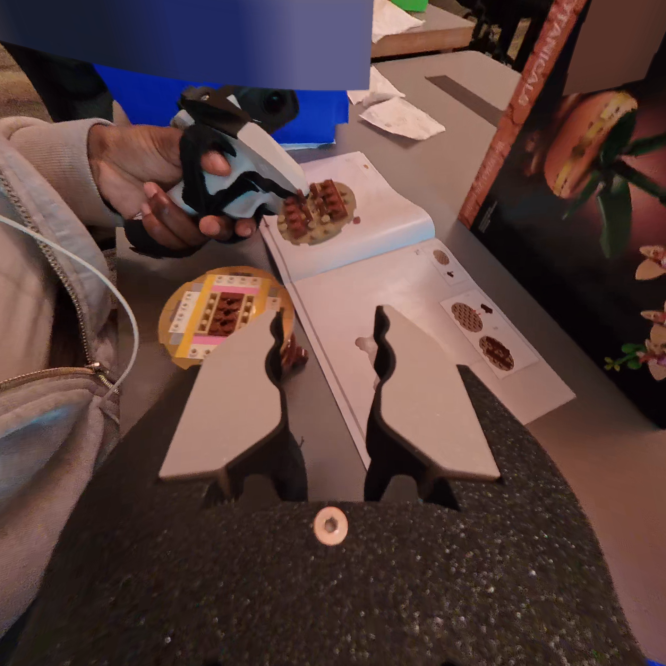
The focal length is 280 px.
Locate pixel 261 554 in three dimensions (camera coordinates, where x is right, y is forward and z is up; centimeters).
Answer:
(-1.2, 4.6, -3.6)

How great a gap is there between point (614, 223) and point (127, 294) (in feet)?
1.302

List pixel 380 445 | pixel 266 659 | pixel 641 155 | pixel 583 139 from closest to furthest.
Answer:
pixel 266 659
pixel 380 445
pixel 641 155
pixel 583 139

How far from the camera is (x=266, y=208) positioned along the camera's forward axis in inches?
8.67

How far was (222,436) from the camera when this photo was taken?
6.9 cm

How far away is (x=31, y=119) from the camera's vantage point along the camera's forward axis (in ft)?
0.687

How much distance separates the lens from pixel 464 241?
31.1 centimetres

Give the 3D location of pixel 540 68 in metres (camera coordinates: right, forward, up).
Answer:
(0.155, 0.208, 0.197)

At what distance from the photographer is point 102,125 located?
201 mm

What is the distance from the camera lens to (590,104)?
0.614 feet

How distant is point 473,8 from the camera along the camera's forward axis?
1862mm

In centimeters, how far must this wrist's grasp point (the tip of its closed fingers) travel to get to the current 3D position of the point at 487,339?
17.3

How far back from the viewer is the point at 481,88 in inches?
20.78

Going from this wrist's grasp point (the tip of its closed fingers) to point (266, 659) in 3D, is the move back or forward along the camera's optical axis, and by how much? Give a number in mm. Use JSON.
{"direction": "back", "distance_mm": 107}

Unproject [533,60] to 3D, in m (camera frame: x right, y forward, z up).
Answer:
(0.152, 0.211, 0.206)

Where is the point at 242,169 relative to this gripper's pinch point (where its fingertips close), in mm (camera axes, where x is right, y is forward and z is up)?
(-58, 42, 98)

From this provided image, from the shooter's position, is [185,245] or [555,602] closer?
[555,602]

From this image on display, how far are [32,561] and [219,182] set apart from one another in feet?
0.797

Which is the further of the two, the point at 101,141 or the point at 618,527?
the point at 101,141

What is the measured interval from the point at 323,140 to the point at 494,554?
470 millimetres

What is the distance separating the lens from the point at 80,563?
0.157 feet

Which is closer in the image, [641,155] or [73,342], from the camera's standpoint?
[641,155]

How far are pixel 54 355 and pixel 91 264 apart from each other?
71 mm

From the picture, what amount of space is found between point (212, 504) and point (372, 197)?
360 millimetres

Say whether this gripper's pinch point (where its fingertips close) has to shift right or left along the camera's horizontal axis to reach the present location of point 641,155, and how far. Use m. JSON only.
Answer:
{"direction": "right", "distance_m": 0.190}

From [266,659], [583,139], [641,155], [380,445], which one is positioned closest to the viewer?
[266,659]

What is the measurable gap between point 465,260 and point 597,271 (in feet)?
0.353
